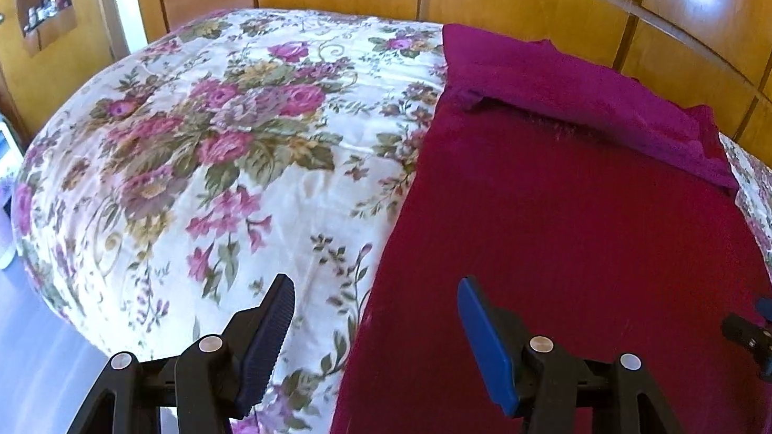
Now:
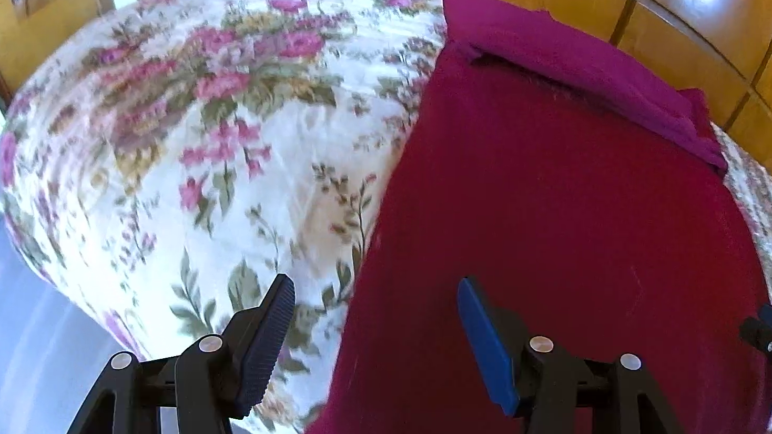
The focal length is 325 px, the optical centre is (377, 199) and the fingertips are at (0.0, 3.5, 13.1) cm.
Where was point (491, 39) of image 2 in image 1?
[490, 82]
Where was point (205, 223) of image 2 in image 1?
[213, 294]
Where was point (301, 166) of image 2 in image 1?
[300, 238]
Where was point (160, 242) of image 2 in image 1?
[173, 308]
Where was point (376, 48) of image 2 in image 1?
[375, 99]
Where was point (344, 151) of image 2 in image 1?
[341, 220]
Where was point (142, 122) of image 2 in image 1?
[150, 185]
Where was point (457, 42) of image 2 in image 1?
[456, 88]
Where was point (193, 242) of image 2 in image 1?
[203, 311]
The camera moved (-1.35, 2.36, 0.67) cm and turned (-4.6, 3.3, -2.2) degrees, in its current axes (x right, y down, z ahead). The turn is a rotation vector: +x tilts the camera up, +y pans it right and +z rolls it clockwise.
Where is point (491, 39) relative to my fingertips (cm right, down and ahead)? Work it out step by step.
In image 1: (490, 82)
Lens distortion: too large to triangulate
Depth ≈ 27.4 cm
Right of the camera ≈ 11.1 cm
Down from the camera ≈ -15.5 cm
Offset = (right, down, depth) - fingertips = (11.1, -15.5, 27.4) - (0.0, 3.5, 13.1) = (11.1, -19.0, 14.3) cm
Would closing now pinch that exact spot? no
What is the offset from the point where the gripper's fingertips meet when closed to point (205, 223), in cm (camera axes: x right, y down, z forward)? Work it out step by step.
In image 1: (213, 294)
Lens distortion: too large to triangulate
Depth ≈ 14.9 cm
Right of the camera ≈ -8.7 cm
Down from the camera ≈ 1.2 cm
Offset = (right, down, depth) - fingertips = (-8.7, 1.2, 14.9) - (0.0, 3.5, 13.1) = (-8.7, -2.3, 1.8) cm
Would closing now pinch that exact spot? no
